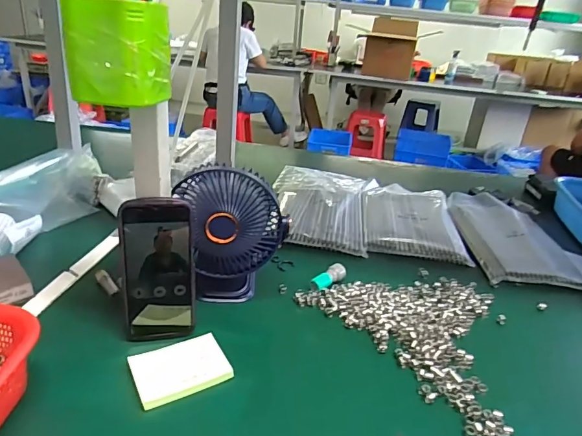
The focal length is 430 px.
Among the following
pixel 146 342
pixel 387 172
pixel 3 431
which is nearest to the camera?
pixel 3 431

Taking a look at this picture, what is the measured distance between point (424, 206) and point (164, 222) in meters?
0.605

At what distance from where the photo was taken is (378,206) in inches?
35.78

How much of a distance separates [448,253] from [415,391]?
0.328m

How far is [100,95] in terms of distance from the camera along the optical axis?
35.6 cm

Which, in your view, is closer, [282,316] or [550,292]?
[282,316]

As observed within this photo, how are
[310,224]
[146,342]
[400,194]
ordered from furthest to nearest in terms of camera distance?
[400,194] > [310,224] > [146,342]

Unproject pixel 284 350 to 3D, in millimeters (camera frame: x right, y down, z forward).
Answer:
(-8, 161, 526)

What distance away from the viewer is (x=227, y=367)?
47.2 cm

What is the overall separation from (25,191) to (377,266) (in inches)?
24.92

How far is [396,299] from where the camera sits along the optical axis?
0.627 m

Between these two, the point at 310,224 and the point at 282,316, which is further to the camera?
the point at 310,224

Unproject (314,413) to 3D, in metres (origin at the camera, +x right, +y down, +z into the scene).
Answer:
(0.024, 0.201, 0.447)

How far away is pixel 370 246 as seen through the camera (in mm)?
766

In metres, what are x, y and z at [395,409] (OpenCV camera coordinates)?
(0.109, 0.201, 0.454)

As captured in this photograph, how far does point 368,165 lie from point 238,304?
71.4 cm

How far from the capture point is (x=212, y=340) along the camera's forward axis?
0.499 m

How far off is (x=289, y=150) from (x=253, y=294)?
70.9 cm

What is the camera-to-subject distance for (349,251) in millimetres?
743

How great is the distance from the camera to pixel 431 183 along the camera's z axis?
3.712 feet

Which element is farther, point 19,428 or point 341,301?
point 341,301

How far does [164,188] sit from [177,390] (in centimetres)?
21.6

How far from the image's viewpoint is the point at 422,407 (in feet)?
1.519
